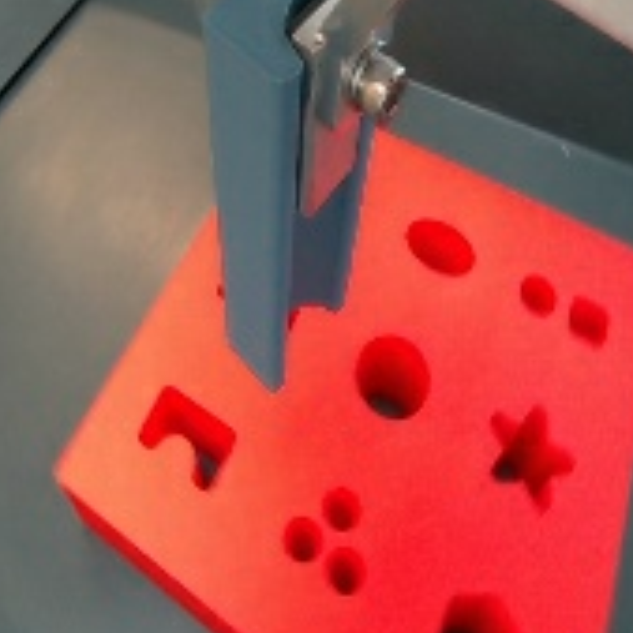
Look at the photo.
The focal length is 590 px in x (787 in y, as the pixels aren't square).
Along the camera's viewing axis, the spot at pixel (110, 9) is 0.481 m out.
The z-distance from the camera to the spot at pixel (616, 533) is 0.268 m.
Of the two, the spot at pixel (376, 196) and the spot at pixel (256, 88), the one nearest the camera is the spot at pixel (256, 88).
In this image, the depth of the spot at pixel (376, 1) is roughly 0.106 m.
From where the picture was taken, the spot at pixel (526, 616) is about 0.252 m away.
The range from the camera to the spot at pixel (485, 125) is 0.438 m.
